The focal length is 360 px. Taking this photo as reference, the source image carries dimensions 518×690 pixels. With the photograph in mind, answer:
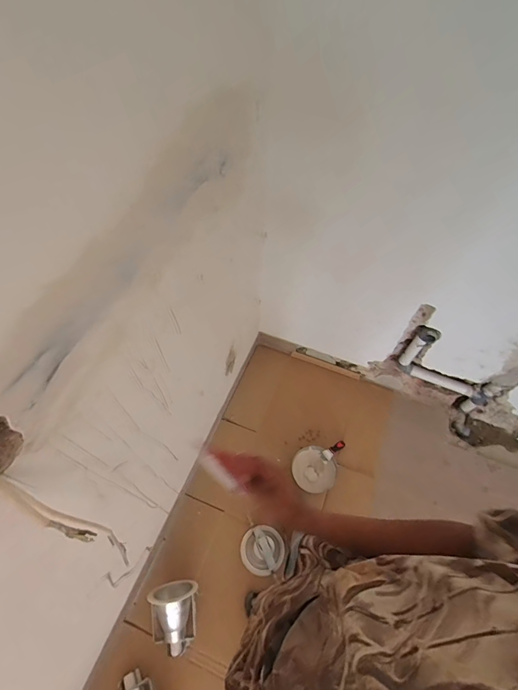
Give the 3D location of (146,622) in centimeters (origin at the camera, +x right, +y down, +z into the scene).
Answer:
(-38.0, 94.2, 120.5)

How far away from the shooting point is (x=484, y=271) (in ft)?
3.545

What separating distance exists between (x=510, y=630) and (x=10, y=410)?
0.544 m

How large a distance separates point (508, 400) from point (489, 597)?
150.7 cm

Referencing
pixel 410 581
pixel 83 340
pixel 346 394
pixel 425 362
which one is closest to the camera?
pixel 410 581

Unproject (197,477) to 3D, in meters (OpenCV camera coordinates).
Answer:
(-0.252, 0.543, 1.455)

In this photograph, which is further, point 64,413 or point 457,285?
point 457,285

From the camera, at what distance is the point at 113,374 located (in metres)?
0.657

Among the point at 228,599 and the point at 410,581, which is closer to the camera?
the point at 410,581

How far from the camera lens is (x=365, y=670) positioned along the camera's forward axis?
25.8 cm

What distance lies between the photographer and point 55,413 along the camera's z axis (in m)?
0.538

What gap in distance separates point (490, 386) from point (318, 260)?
879 mm

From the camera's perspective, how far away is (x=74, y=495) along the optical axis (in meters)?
0.675

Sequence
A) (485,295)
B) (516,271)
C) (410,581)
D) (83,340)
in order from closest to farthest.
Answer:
1. (410,581)
2. (83,340)
3. (516,271)
4. (485,295)

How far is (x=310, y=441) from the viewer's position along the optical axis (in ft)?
5.290

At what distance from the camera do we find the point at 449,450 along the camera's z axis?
1634 mm

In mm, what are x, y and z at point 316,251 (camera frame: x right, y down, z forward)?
(226, -369, 1405)

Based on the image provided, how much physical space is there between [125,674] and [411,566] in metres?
1.293

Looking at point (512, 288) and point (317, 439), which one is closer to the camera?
point (512, 288)

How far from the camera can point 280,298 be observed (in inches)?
63.35

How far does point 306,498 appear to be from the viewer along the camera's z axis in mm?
1423

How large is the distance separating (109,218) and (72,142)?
4.33 inches

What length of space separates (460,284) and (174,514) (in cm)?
133.7
